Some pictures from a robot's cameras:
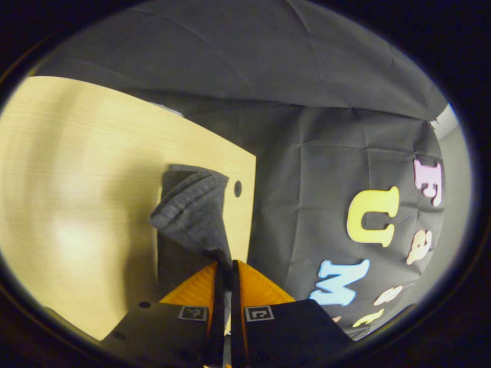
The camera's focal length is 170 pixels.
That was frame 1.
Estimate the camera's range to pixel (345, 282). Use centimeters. 53.6
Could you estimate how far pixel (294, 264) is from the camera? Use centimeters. 63.8
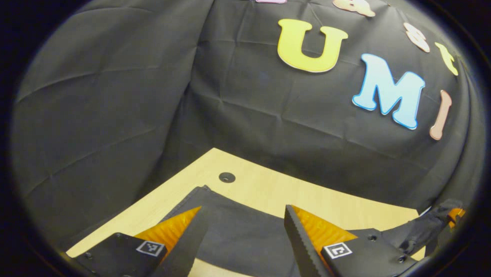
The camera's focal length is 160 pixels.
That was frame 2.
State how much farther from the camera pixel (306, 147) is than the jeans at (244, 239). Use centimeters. 30.7
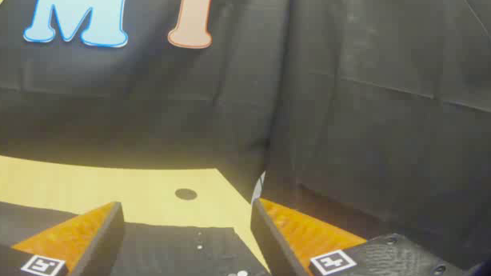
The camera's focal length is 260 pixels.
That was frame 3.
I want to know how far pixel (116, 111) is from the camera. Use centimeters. 71.4
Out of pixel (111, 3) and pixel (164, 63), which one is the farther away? pixel (164, 63)
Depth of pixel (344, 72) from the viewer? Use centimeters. 69.4
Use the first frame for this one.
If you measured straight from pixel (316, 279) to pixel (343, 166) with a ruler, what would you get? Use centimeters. 58.3
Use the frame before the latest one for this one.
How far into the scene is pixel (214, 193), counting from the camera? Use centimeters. 42.3
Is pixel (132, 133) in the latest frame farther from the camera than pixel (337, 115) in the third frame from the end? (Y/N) Y
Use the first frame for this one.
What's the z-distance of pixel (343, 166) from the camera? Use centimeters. 60.9
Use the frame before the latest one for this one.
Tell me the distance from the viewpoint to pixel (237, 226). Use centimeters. 33.5
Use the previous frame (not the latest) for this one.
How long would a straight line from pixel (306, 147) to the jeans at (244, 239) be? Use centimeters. 45.2
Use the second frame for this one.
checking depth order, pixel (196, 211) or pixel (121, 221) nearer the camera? pixel (196, 211)
